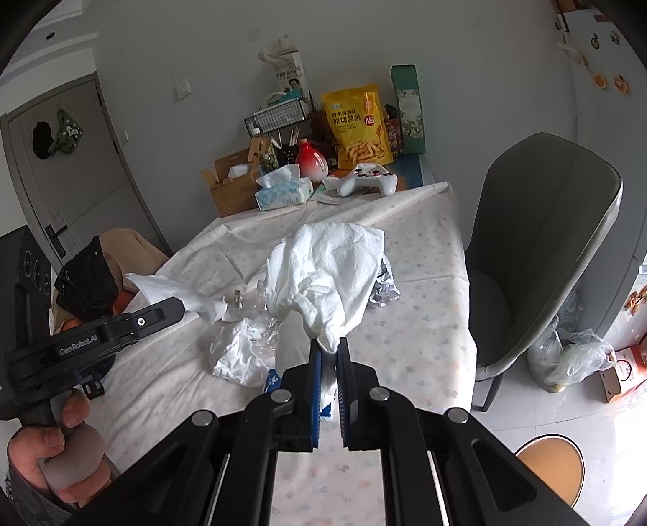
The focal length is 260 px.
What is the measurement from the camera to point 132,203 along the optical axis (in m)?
1.514

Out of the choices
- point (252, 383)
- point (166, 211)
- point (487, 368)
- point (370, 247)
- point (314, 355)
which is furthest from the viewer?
point (166, 211)

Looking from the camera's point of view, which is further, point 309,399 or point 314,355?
point 314,355

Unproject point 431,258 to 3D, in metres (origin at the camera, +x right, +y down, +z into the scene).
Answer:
(0.167, -0.009, 0.372)

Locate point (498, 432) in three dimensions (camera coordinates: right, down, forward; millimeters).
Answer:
(634, 595, 607)

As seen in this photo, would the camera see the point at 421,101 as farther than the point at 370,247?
Yes

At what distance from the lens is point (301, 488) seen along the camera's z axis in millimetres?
162

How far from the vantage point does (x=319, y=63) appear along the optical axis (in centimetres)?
80.3

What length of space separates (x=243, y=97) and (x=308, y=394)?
1272 millimetres

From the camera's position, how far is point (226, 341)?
0.948 feet

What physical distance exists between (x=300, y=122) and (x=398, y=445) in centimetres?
104.6

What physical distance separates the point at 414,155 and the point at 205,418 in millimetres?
970

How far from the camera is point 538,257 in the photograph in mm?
434

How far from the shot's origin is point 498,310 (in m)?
0.568

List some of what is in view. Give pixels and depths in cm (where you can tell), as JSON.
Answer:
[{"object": "grey chair", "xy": [543, 244], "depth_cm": 42.0}, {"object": "crumpled white paper towel", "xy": [330, 273], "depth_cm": 13.9}, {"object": "blue wrapper", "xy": [273, 380]}]

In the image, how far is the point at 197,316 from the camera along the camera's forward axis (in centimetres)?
39.4

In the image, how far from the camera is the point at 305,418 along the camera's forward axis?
0.071 m

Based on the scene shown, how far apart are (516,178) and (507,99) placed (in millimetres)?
466
